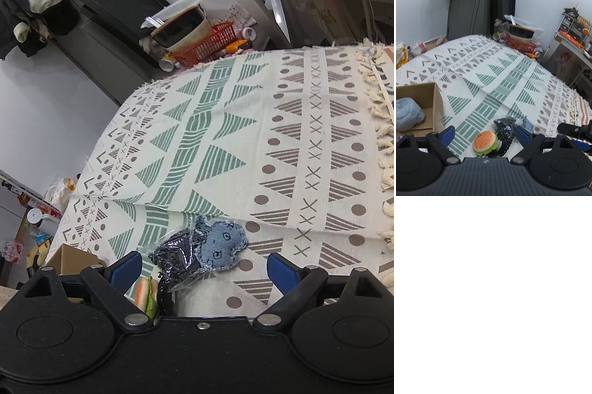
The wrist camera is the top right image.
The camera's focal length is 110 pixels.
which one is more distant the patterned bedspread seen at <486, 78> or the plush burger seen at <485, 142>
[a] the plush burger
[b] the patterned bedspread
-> b
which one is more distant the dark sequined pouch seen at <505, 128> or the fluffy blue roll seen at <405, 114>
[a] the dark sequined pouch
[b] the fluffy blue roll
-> a
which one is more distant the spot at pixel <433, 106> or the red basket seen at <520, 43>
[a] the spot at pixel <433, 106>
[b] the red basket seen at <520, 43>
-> b
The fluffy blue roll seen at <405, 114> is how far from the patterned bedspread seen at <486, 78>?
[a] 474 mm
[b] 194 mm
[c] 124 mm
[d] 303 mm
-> d
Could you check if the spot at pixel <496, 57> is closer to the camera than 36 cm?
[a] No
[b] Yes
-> a
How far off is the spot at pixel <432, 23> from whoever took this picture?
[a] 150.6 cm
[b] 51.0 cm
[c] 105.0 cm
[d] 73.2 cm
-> c
